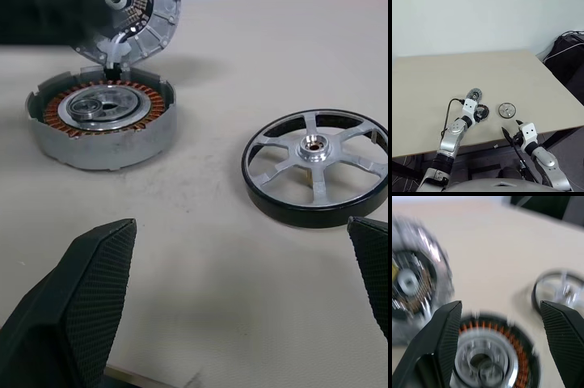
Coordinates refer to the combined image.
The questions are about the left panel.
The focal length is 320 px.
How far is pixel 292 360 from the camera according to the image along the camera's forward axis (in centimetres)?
12.0

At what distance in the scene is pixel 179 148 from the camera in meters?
0.217

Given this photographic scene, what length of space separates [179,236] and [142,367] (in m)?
0.062

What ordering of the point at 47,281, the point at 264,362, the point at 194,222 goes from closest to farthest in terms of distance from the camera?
the point at 47,281, the point at 264,362, the point at 194,222

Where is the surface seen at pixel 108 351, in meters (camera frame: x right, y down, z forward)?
(-0.021, 0.038, 0.077)

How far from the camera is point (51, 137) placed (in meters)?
0.196

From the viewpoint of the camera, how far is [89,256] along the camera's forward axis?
7.1 cm

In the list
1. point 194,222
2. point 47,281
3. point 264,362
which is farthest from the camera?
point 194,222

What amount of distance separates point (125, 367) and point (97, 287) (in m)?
0.069

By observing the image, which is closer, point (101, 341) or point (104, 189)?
point (101, 341)

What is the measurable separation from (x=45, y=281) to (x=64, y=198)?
0.419 ft

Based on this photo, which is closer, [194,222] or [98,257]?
[98,257]

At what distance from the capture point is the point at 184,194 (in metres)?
0.185

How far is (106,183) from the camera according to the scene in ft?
0.632

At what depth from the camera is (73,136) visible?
0.196 metres

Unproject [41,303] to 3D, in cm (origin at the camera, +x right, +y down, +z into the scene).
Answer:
(-2.8, 2.0, 6.0)

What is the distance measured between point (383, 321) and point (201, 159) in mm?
146

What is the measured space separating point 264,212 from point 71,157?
0.119 meters

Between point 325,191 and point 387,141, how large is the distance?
0.042 metres

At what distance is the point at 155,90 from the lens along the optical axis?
0.238m

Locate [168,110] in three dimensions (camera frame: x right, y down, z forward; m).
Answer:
(-0.016, -0.052, 0.201)

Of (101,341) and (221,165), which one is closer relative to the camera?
(101,341)

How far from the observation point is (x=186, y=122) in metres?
0.242
